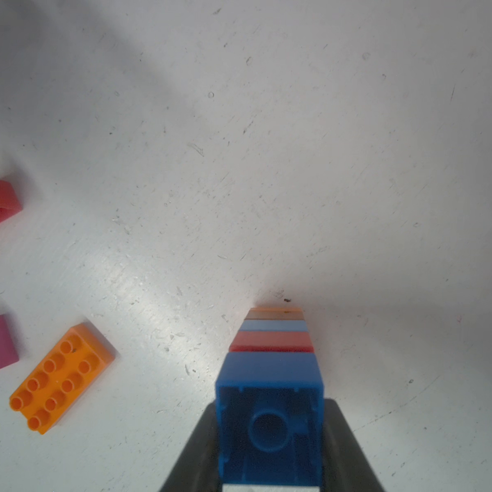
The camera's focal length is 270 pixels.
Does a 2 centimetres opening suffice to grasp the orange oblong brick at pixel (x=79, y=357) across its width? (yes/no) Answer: no
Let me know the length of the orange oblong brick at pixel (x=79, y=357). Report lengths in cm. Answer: 6 centimetres
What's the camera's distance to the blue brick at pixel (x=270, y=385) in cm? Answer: 8 centimetres
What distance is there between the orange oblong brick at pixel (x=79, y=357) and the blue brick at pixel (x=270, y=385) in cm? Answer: 15 centimetres
